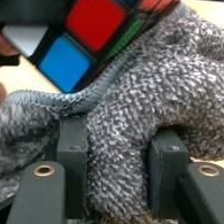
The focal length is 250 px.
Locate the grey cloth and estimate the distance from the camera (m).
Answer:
(170, 93), 0.092 m

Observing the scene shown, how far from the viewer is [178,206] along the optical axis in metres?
0.07

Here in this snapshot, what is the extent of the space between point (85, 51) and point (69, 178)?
0.174 feet

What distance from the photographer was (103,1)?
0.09 m

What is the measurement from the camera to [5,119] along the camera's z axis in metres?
0.11

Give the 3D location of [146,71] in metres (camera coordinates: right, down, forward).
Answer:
(0.013, -0.016, 0.102)

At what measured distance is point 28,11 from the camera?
0.315ft

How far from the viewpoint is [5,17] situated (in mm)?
99

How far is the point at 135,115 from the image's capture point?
0.263ft

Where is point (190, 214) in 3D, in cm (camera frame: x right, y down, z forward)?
(2.1, 2.8, 6.9)

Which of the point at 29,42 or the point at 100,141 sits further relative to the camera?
the point at 29,42

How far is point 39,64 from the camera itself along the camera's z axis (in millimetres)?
110

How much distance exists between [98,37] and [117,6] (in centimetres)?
1.4

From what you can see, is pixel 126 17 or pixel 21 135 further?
pixel 21 135

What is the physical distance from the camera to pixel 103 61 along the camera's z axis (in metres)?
0.10

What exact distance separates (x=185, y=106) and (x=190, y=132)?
0.01 m

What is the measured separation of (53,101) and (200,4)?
51.9 centimetres
